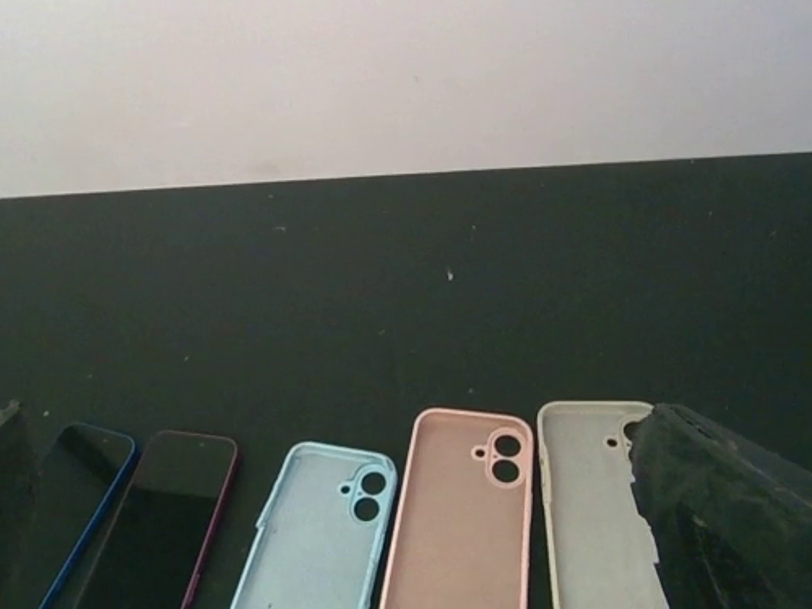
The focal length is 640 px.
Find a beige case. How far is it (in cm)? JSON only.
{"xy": [591, 512], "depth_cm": 36.1}
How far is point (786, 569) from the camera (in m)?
0.06
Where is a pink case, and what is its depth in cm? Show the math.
Location: (462, 512)
Endpoints: (396, 507), (529, 514)
Apparent span = √((529 − 396)² + (514 − 507)²) = 133 px
Real span ≈ 7.7 cm
Depth = focal length × real span ÷ apparent span = 640 × 7.7 ÷ 133 = 37.1 cm
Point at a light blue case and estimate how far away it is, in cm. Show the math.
Location: (315, 530)
Endpoints: (258, 520), (383, 548)
Apparent span = √((383 − 258)² + (548 − 520)²) = 128 px
Real span ≈ 8.1 cm
Depth = focal length × real span ÷ apparent span = 640 × 8.1 ÷ 128 = 40.5 cm
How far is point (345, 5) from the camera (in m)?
0.55
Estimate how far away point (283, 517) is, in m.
0.40
